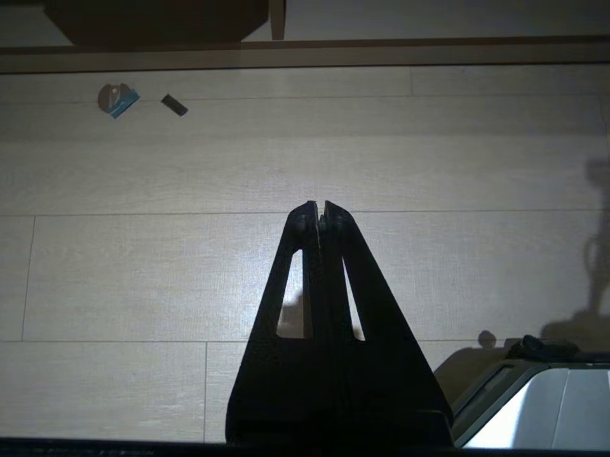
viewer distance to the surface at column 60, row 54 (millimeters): 629
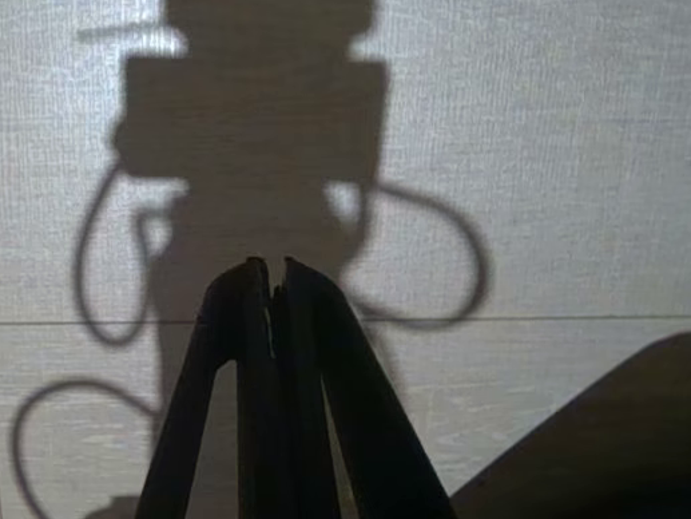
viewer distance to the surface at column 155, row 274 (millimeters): 452
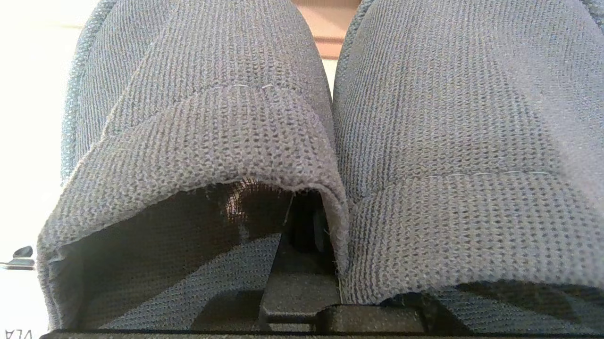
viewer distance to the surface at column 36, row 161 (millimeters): 639
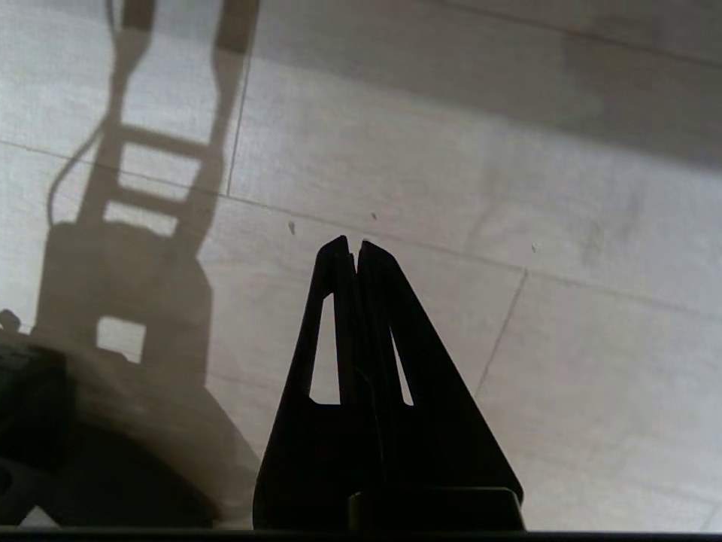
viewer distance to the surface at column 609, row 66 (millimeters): 395
